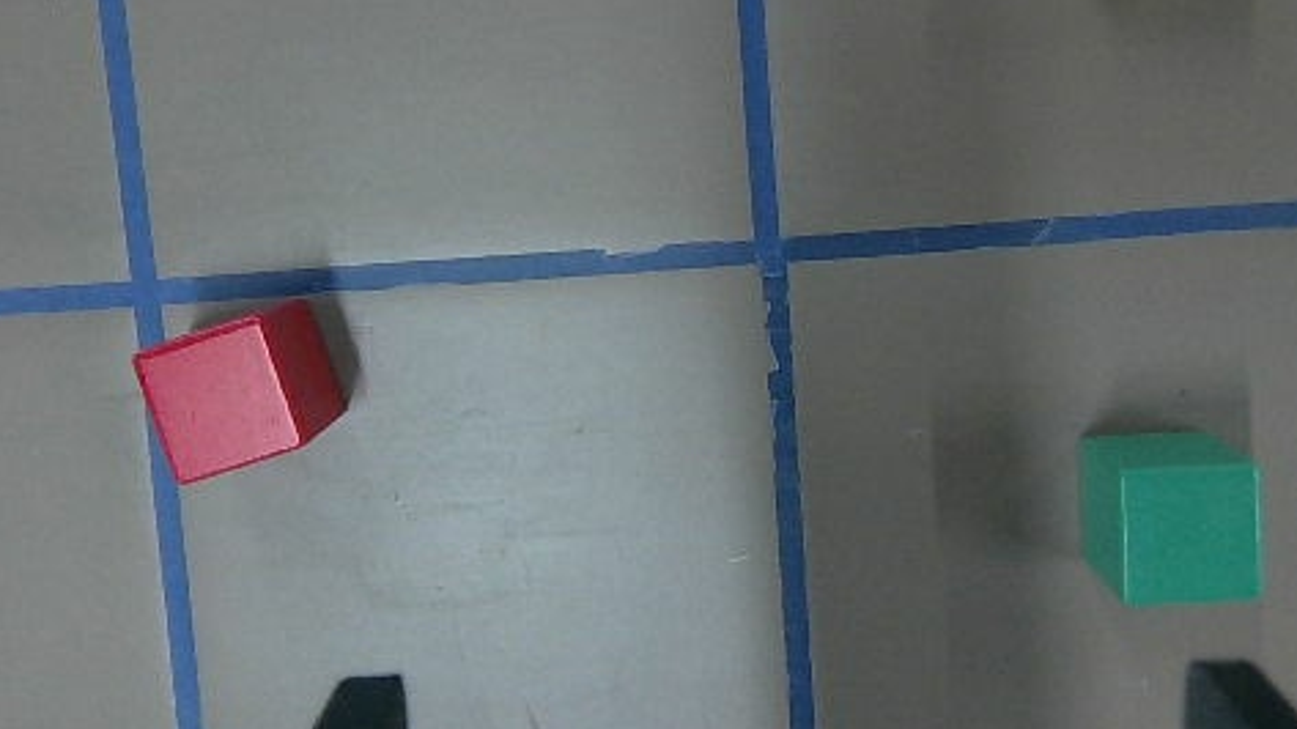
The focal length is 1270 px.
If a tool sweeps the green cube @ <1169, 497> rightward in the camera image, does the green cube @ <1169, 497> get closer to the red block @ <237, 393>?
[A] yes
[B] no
B
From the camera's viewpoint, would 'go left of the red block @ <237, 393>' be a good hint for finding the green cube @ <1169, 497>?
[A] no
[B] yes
A
